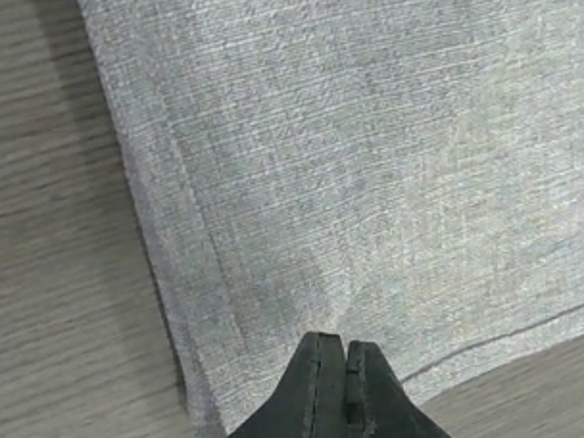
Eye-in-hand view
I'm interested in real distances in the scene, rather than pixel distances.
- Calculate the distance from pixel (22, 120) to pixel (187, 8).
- 40 millimeters
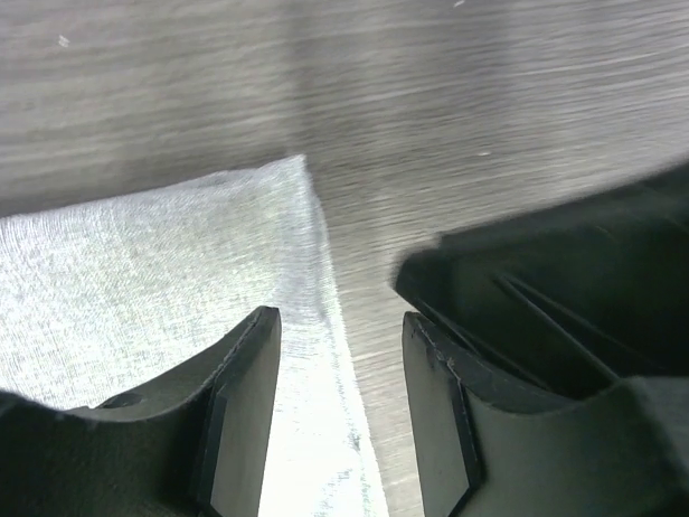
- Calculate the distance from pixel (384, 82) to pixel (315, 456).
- 184 millimeters
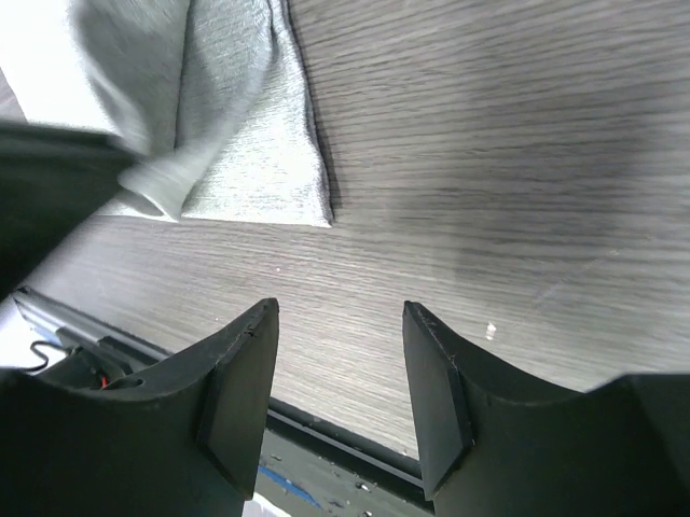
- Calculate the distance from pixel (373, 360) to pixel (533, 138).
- 128 millimeters
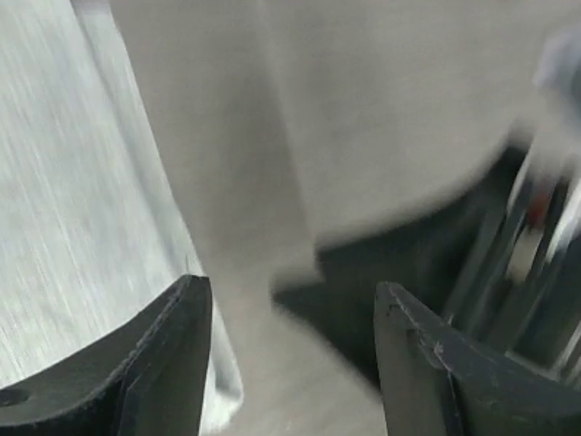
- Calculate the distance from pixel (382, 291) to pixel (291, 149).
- 236 millimeters
